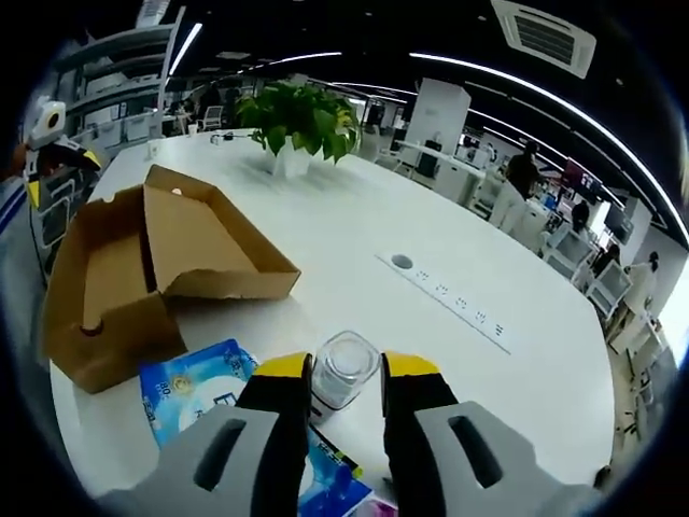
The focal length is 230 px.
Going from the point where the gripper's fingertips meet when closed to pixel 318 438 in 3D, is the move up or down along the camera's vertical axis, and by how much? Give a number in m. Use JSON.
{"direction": "down", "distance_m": 0.076}

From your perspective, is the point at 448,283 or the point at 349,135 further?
the point at 349,135

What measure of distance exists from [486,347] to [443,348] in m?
0.081

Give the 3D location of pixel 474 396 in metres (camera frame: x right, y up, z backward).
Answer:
(0.154, -0.171, -0.200)

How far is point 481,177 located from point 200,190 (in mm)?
3030

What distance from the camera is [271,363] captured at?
8.8 centimetres

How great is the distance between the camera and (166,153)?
0.720m

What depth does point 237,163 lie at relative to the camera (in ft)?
2.222

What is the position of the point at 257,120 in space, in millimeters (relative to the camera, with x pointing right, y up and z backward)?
(-232, 354, -491)

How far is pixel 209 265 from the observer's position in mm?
218

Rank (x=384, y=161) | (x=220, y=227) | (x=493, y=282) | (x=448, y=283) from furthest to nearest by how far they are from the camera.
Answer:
1. (x=384, y=161)
2. (x=493, y=282)
3. (x=448, y=283)
4. (x=220, y=227)

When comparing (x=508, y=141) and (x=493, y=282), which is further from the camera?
(x=508, y=141)

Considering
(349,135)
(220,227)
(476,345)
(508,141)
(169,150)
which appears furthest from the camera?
(508,141)

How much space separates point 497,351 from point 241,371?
0.334m

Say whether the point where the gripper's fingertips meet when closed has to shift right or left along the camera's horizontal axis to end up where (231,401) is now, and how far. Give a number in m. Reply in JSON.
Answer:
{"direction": "left", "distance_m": 0.096}

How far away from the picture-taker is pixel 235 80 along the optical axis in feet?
14.268

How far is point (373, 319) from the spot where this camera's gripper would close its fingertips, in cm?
15.5

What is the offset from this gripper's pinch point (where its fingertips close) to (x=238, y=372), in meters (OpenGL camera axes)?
(-0.099, -0.041, -0.025)

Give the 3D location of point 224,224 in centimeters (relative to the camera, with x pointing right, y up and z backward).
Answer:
(-20.6, 5.1, -34.4)

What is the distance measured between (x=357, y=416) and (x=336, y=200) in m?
0.477

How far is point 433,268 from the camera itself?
0.401 meters

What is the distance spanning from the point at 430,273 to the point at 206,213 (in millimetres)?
412

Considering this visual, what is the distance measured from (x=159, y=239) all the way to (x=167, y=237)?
0.049 ft

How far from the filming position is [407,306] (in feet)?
1.012

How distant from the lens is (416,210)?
0.627 metres

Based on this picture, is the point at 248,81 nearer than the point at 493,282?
No

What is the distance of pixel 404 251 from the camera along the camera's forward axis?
42.8 centimetres
